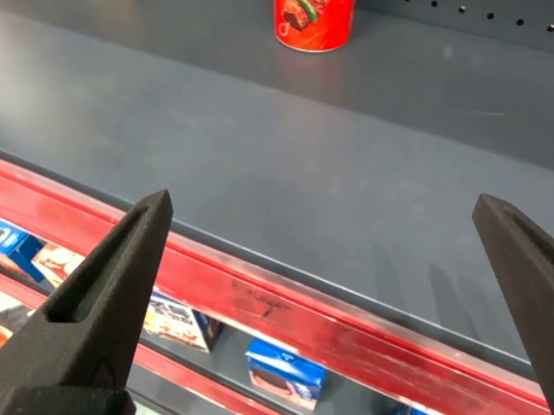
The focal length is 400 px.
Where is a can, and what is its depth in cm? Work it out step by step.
Location: (314, 22)
Edges: (275, 26), (350, 26)
Apparent size = 350 - 275 = 75 px
Physical size ≈ 6.6 cm
Depth = focal length × physical size / apparent size = 400 × 6.6 / 75 = 35.2 cm
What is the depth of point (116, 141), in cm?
27.5
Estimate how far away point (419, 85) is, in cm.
31.4
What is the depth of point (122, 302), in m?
0.086
